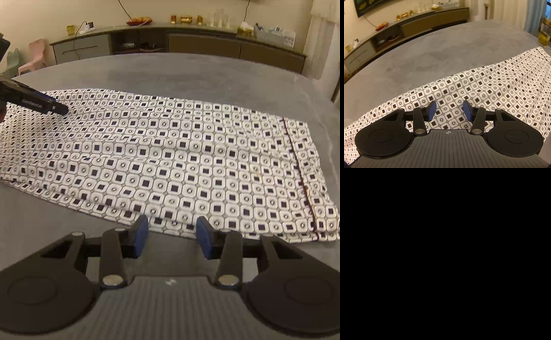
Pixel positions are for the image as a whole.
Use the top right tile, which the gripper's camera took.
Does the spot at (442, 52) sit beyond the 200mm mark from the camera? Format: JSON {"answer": true}
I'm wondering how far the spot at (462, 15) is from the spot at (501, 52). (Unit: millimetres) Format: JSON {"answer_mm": 1531}
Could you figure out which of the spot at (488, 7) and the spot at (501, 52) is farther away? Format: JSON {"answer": "spot at (488, 7)"}
